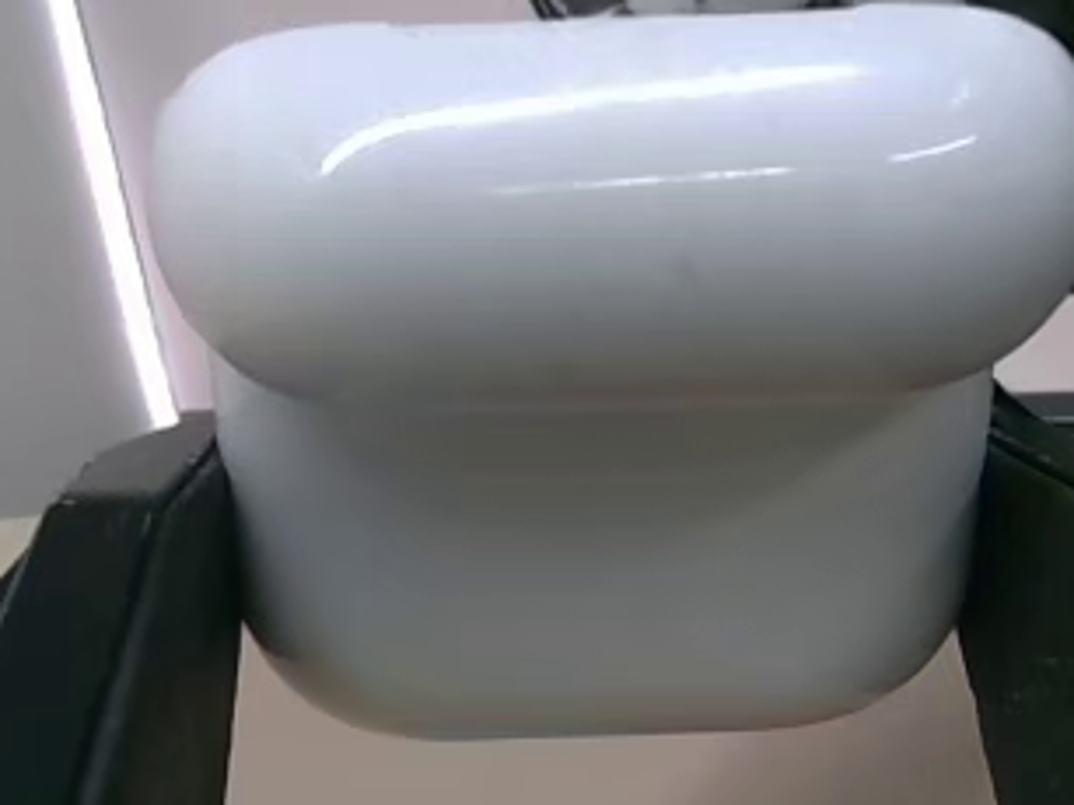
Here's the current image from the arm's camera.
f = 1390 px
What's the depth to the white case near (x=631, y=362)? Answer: 7.4 centimeters.
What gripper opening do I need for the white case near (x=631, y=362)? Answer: 4.5 centimeters.
